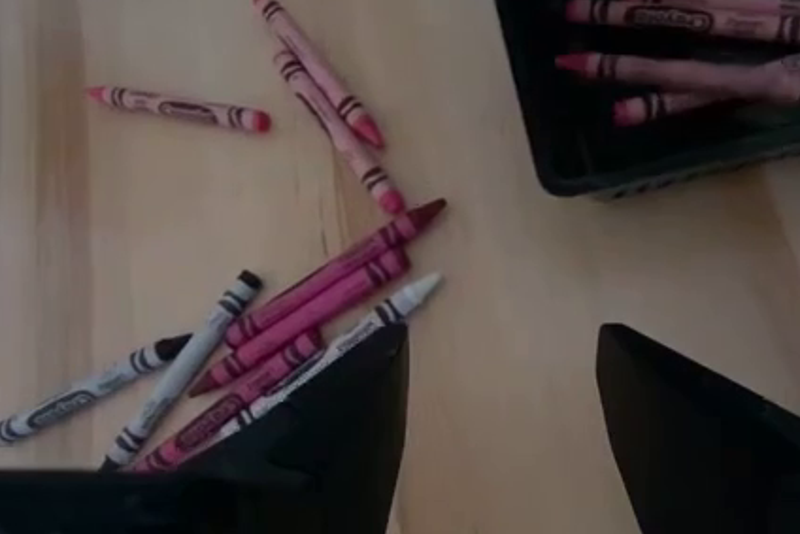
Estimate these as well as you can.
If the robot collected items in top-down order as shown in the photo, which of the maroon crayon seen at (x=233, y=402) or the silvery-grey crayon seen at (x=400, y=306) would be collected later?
the maroon crayon
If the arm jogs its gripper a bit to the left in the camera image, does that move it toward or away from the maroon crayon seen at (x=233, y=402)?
toward
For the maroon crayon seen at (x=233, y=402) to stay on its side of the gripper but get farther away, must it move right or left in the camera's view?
left
